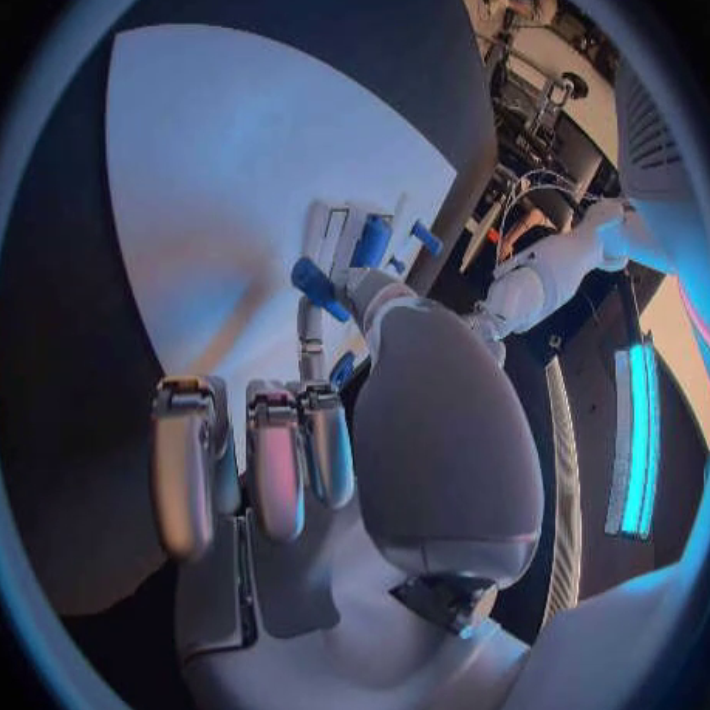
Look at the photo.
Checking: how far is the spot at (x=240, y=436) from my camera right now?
21.3 cm
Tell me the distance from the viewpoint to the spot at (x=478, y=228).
133.1 cm
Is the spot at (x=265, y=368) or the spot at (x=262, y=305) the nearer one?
the spot at (x=262, y=305)
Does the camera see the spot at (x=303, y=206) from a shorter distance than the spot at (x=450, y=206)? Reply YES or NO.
YES
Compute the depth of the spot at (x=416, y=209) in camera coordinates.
23.4 cm
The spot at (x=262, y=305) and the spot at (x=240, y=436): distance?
14.4 cm
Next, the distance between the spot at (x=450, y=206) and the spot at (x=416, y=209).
17.7 cm
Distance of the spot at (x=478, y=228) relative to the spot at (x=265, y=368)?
173.0 cm
